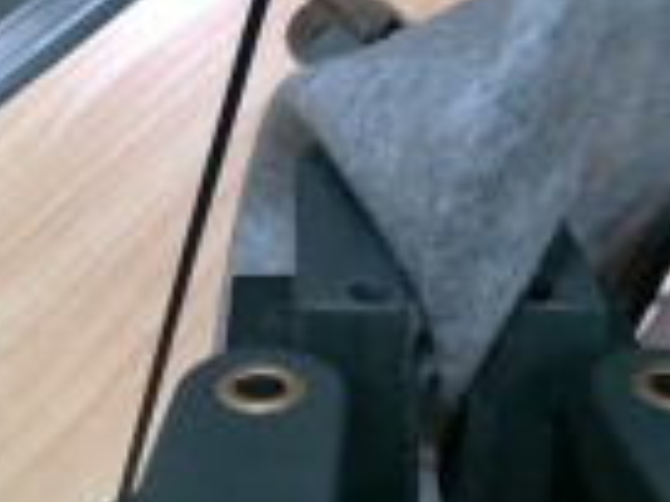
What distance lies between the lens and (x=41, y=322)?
0.369 m

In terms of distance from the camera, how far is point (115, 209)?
39.3 cm

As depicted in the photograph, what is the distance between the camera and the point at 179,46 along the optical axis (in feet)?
1.433

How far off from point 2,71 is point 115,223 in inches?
36.16

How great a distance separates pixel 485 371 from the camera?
0.282 feet

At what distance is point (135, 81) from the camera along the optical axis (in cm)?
42.8

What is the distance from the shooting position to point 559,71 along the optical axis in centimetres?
8.0

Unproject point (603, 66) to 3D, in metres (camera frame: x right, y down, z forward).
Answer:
(0.021, -0.015, 0.085)

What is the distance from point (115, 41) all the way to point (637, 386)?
395 mm

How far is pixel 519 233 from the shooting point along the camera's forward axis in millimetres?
85

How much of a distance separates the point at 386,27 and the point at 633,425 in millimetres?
376

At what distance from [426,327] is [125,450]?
271 mm

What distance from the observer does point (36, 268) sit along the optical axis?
0.380m

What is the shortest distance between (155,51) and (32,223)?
9.3 centimetres

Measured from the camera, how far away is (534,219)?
85 mm

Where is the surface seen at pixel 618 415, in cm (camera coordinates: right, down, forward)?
(1.9, 1.1, 7.3)

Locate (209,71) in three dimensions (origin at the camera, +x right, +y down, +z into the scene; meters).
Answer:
(-0.051, -0.073, 0.429)

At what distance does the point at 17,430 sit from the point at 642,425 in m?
0.305
